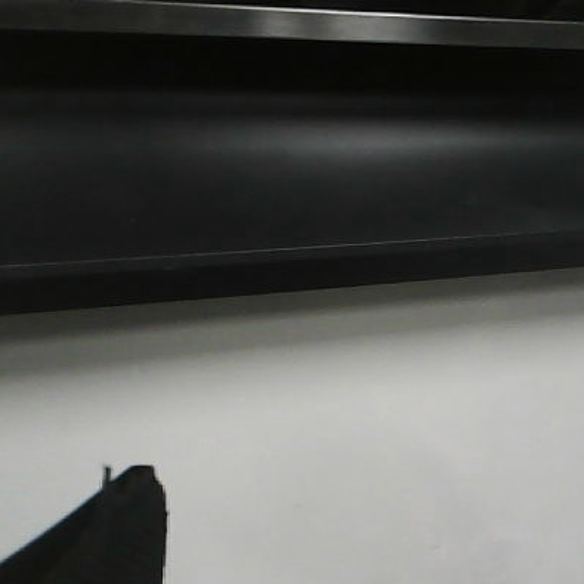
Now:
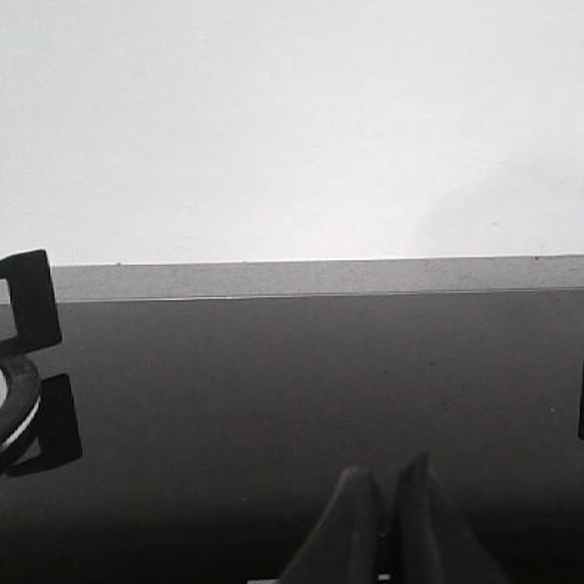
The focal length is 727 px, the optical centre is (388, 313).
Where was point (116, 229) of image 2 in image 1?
out of view
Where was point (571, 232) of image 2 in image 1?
out of view
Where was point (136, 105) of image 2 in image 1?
out of view
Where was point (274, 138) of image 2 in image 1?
out of view
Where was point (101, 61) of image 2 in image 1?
out of view
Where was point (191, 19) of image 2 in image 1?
out of view
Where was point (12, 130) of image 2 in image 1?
out of view
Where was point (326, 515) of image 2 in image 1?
on the gripper
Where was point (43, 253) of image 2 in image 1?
out of view
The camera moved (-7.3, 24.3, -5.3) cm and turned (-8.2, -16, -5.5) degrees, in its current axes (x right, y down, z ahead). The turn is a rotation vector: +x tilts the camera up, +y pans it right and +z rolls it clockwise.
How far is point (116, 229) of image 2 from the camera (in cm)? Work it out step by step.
Match in image 1: out of view, so can't triangulate
Depth by eye ≈ 54.3 cm
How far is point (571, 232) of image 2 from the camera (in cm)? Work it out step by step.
Match in image 1: out of view, so can't triangulate
Depth by eye ≈ 56.1 cm
